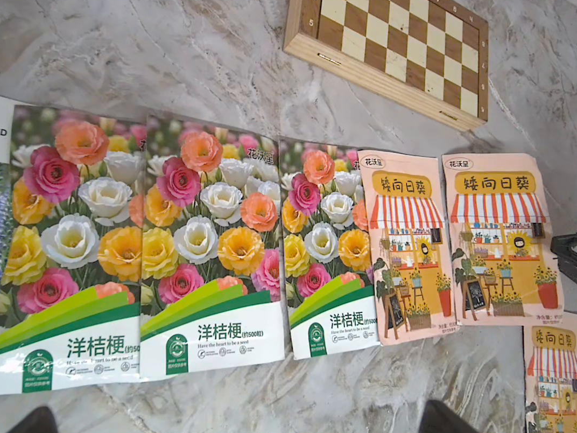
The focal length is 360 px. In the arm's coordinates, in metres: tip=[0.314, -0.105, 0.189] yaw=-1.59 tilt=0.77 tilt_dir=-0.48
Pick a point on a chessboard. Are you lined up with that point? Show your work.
Chessboard: at (374, 27)
Going straight down, the gripper lands at: (142, 346)
Offset right in the image ≈ 0.198 m
Offset up in the image ≈ 0.268 m
Image right, in the arm's axes = (cos(yaw), sin(yaw)) = (cos(-1.59), sin(-1.59)) = (-0.019, -1.000)
Image up, in the arm's axes = (-sin(yaw), cos(yaw)) = (1.000, -0.019)
Move = offset right × image right + offset up × image up = 0.198 × (-0.019, -1.000) + 0.268 × (1.000, -0.019) = (0.264, -0.203) m
Target = tip + move = (0.314, -0.105) + (0.264, -0.203) = (0.578, -0.308) m
Length of the move = √(0.264² + (-0.203)²) = 0.333 m
Lined up (within 0.02 m)? 0.333 ≥ 0.02, so no
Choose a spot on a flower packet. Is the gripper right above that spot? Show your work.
Flower packet: at (65, 336)
Going straight down, the gripper lands at: (142, 346)
Offset right in the image ≈ -0.048 m
Offset up in the image ≈ 0.008 m
Image right, in the arm's axes = (cos(yaw), sin(yaw)) = (cos(-1.59), sin(-1.59)) = (-0.019, -1.000)
Image up, in the arm's axes = (-sin(yaw), cos(yaw)) = (1.000, -0.019)
Move = offset right × image right + offset up × image up = -0.048 × (-0.019, -1.000) + 0.008 × (1.000, -0.019) = (0.009, 0.048) m
Target = tip + move = (0.314, -0.105) + (0.009, 0.048) = (0.323, -0.057) m
Length of the move = √(0.009² + 0.048²) = 0.049 m
Lined up (within 0.02 m)? 0.049 ≥ 0.02, so no
